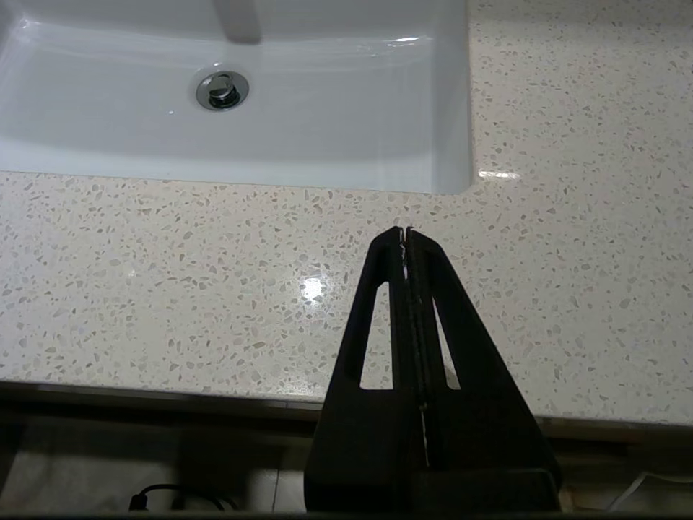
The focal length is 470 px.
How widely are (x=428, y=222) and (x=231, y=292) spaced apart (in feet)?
0.38

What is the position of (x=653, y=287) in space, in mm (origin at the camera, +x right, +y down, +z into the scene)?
(167, 15, 242)

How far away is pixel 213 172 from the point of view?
45.7cm

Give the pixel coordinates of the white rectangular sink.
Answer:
(455, 145)

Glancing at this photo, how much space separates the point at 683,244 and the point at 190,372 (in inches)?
10.89

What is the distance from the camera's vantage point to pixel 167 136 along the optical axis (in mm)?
483

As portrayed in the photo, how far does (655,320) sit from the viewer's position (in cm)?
23.4

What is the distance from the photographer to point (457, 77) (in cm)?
35.4

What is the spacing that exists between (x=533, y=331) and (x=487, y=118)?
14.0 centimetres

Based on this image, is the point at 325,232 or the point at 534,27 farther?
the point at 534,27

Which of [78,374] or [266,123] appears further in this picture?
[266,123]

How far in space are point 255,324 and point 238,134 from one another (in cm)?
29.5

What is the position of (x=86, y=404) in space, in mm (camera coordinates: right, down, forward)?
(-143, 80, 262)

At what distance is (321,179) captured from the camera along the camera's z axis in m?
0.44

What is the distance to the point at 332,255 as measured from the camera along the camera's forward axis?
0.26 m

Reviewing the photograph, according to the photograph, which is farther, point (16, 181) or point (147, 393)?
point (16, 181)

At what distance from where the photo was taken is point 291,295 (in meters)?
0.25

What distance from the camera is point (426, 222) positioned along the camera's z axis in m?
0.26
